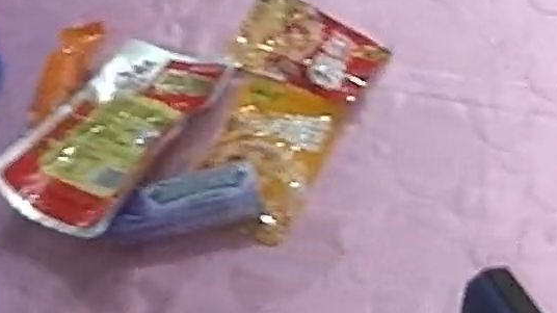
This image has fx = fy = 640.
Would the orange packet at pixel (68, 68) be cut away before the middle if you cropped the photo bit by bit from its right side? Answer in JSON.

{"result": "no"}

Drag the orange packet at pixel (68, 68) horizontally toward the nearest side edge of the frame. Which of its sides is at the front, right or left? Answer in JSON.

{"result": "left"}

